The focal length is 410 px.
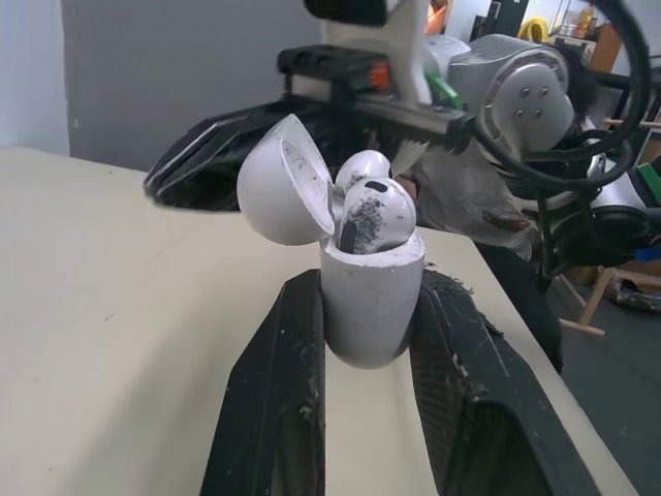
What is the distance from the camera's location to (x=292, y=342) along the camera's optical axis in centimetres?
6.7

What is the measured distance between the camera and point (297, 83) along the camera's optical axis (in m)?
0.166

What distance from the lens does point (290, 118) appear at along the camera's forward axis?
0.302 ft

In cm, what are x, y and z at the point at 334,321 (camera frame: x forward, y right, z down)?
(8.1, 0.1, 1.5)

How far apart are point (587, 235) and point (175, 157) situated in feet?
0.928

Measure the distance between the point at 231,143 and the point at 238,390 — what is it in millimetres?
83

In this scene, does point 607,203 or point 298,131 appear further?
point 607,203

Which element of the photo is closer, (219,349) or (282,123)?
(282,123)

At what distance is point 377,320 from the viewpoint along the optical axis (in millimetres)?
77

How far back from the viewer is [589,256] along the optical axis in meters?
0.293

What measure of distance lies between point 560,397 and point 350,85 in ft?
0.974

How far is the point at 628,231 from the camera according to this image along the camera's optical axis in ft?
0.899

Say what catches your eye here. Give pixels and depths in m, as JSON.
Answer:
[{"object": "earbud case", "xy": [369, 310], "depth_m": 0.076}]

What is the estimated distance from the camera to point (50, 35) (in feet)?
2.293

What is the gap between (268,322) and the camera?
0.072 m

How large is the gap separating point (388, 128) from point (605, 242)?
215 mm

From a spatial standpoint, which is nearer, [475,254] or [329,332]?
[329,332]

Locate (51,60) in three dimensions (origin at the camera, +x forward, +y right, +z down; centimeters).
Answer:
(71.1, -49.0, -32.8)
